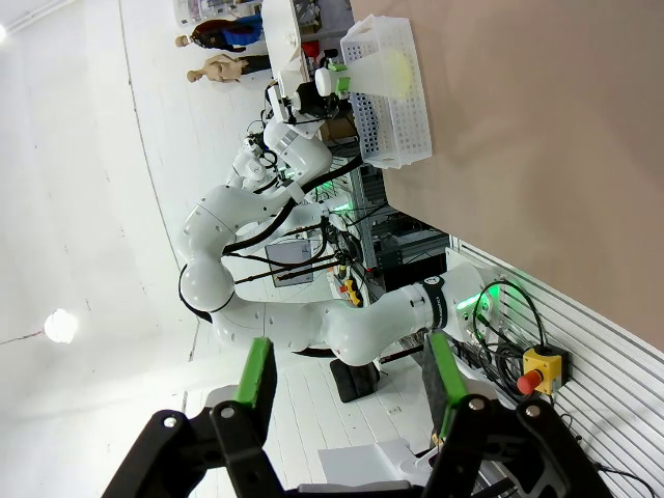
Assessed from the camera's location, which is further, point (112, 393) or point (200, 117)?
point (200, 117)

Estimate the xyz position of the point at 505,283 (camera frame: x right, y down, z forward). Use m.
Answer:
(0.362, 0.060, 0.738)

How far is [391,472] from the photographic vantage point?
45.10 inches

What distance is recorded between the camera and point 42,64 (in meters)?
3.074

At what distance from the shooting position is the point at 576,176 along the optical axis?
353 mm

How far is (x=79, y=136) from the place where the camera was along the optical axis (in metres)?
3.532

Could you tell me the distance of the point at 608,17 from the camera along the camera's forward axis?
231 mm

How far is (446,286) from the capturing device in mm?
833

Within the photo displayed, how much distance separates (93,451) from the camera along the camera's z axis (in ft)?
8.929

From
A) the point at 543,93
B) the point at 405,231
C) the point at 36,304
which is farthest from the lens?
the point at 36,304

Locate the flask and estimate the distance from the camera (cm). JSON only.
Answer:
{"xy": [384, 71], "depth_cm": 59.7}

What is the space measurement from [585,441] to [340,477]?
0.844 meters

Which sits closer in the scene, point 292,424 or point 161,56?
point 292,424

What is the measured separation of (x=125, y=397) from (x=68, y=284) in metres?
1.659

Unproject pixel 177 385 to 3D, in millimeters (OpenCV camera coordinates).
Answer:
(-1696, 1410, 3676)

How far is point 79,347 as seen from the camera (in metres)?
4.128

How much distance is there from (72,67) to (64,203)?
5.398ft

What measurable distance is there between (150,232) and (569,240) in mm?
4529
